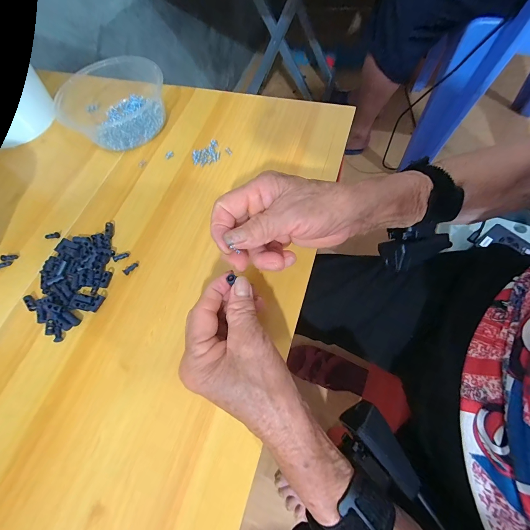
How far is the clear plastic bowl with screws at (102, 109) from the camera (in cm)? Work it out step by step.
Endpoints: (54, 103), (164, 104)
Real size ≈ 15.5 cm
Size in pixels = sqrt((164 - 54)^2 + (104 - 103)^2) = 110 px
Focal length ≈ 270 px
Distance from the camera = focal length * real size / size in pixels = 270 * 15.5 / 110 = 38.0 cm
